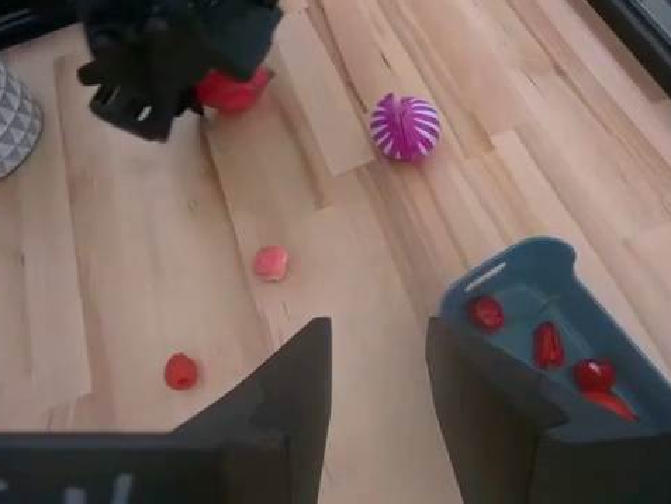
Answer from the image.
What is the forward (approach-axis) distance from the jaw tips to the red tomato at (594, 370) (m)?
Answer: About 0.153 metres, forward only.
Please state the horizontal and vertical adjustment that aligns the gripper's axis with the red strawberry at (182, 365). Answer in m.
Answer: The gripper should go 0.127 metres to the left and 0.136 metres down.
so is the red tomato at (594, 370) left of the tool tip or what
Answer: No
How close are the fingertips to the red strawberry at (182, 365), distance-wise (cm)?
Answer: 26.3 centimetres in a straight line.
